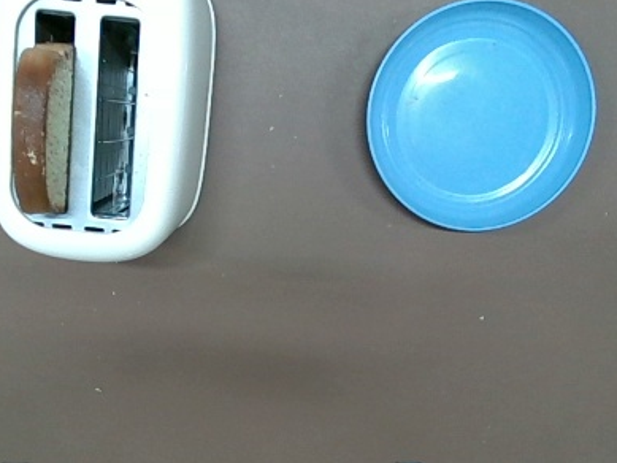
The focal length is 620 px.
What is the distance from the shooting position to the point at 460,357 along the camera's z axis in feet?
1.998

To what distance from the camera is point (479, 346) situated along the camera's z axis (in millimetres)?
609

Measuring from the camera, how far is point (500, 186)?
0.573 m

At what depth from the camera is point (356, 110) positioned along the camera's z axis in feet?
1.837

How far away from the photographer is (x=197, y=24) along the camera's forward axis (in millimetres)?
423

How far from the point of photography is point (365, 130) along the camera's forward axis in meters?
0.563

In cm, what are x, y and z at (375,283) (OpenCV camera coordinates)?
(6.2, 4.9, 58.9)

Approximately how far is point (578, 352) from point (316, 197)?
299 millimetres

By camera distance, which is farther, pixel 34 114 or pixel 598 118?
pixel 598 118

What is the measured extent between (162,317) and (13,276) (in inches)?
5.79

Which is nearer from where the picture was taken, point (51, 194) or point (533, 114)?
point (51, 194)

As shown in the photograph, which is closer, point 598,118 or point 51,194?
point 51,194

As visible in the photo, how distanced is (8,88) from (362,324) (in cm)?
37.3

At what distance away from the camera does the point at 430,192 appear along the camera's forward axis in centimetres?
56.6

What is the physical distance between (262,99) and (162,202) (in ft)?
0.611

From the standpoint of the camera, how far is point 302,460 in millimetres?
616

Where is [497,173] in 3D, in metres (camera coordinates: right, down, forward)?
(0.169, -0.052, 0.571)

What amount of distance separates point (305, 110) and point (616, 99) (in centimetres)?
28.0

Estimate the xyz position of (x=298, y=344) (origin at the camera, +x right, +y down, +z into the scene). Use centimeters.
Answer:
(-1.0, 11.0, 59.4)

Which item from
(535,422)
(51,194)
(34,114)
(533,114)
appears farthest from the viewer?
(535,422)

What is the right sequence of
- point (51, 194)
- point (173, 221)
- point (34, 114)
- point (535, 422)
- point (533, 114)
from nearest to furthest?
point (34, 114)
point (51, 194)
point (173, 221)
point (533, 114)
point (535, 422)

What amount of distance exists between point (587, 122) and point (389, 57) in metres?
0.183

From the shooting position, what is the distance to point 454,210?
1.864ft
